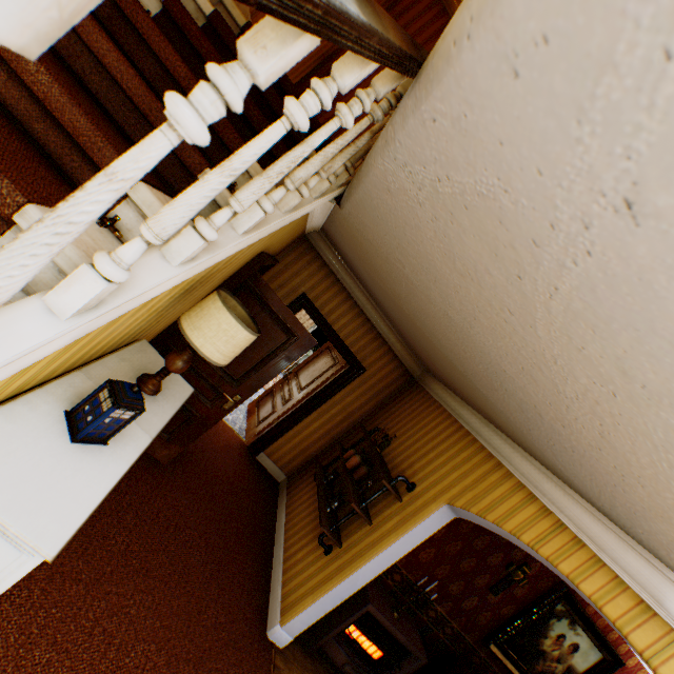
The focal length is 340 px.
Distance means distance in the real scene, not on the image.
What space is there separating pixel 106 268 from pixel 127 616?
2.95 m

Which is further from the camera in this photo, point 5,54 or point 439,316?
point 439,316

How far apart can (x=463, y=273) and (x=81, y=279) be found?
4.77 ft

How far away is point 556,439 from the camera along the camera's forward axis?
208cm

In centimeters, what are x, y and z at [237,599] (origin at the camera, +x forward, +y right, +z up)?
(347, -103, -271)

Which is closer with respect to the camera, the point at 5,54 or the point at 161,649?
the point at 5,54

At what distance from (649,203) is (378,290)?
3.49m

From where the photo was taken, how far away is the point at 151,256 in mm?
1189

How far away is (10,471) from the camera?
1.19 meters

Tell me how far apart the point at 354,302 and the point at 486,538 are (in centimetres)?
377

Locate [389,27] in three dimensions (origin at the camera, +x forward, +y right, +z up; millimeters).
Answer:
(827, 128, 758)

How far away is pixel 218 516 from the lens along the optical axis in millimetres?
4055

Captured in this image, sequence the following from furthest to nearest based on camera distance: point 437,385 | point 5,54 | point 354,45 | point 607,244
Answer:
point 437,385 → point 5,54 → point 607,244 → point 354,45

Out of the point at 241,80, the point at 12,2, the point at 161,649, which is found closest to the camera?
the point at 12,2

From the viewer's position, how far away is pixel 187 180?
167 centimetres

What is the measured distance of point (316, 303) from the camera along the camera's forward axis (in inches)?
213

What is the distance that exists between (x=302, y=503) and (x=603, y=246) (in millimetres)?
5101

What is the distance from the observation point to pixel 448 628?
15.4 feet

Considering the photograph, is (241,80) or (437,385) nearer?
(241,80)

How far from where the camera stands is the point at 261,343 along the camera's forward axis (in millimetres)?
3652

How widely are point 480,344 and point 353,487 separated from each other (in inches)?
109

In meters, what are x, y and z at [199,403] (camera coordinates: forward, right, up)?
(3.74, -1.52, -0.74)

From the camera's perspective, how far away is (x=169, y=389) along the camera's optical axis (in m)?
2.38
